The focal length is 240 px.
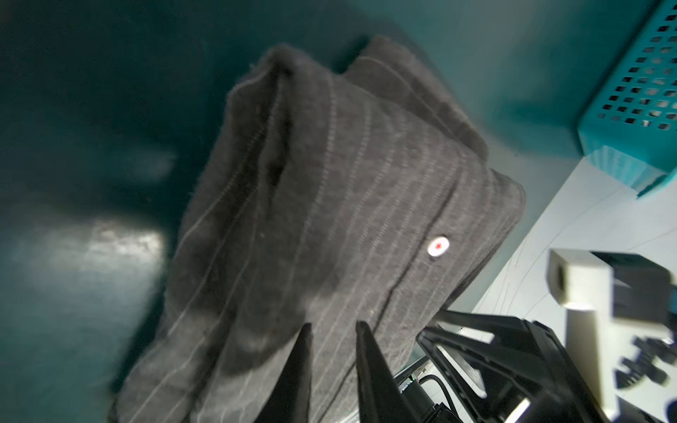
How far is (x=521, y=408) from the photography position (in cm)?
16.1

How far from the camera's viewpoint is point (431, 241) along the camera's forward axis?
4.47 inches

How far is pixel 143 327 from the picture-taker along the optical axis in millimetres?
96

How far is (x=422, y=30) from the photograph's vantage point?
0.338ft

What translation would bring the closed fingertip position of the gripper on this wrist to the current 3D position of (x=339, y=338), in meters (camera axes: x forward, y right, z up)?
(0.018, 0.003, -0.008)

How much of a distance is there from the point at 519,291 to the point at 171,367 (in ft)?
2.333

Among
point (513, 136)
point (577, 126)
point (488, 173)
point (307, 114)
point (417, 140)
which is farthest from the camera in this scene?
point (577, 126)

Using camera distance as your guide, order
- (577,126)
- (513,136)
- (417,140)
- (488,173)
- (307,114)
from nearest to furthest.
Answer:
(307,114), (417,140), (488,173), (513,136), (577,126)

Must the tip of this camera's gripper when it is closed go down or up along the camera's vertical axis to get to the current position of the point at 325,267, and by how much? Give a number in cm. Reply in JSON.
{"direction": "up", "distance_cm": 3.2}

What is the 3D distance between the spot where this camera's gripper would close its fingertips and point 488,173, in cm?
10.5

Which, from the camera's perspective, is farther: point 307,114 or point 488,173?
point 488,173

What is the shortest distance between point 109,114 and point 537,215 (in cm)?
64.9

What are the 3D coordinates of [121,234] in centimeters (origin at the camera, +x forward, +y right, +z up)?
(7.5, -6.8, -0.9)

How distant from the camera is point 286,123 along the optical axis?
0.064 m

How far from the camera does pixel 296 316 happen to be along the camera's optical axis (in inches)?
3.23

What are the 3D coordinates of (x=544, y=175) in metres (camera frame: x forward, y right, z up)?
(0.362, 0.320, 0.043)

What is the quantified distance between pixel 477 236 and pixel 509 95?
113mm

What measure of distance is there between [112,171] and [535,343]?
11.05 inches

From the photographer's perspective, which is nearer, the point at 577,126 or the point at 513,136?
the point at 513,136

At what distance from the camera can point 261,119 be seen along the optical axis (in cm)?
6.9

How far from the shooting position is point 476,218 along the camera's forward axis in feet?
0.403

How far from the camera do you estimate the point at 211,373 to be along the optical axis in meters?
0.093

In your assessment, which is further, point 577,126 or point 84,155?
point 577,126

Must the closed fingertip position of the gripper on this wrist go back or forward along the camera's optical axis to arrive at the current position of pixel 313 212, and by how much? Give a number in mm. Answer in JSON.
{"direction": "back", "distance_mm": 28}

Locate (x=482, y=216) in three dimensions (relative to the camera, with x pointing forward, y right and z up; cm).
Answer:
(12.6, 7.8, -0.5)

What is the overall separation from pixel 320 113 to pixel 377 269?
0.067 m

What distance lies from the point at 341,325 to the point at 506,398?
0.503ft
